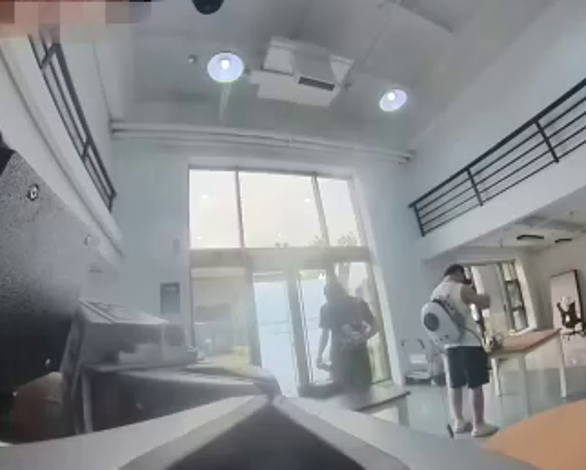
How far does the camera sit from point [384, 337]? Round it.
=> 19 feet.
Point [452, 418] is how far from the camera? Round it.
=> 9 feet.
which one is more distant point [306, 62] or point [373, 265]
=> Point [373, 265].
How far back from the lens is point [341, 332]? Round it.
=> 10 feet.
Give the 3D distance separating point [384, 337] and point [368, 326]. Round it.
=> 11 feet.
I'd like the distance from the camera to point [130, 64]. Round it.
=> 15 feet.
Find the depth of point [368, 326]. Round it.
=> 10 feet.
